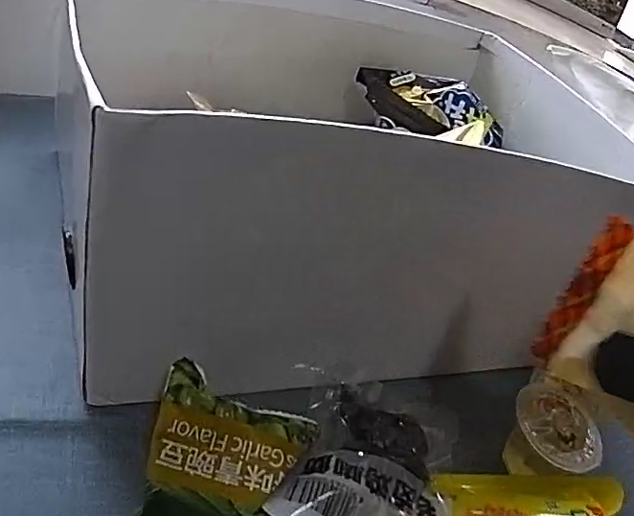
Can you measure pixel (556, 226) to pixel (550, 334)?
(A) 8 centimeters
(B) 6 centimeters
B
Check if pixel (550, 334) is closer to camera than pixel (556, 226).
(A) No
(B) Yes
B
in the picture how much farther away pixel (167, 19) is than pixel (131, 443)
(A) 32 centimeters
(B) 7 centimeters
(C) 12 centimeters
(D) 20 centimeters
C
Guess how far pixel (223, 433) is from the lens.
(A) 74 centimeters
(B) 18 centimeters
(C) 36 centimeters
B
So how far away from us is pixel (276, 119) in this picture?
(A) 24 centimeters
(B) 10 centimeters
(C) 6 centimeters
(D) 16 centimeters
D
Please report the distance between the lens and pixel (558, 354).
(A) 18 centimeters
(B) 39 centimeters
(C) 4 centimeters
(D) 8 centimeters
A
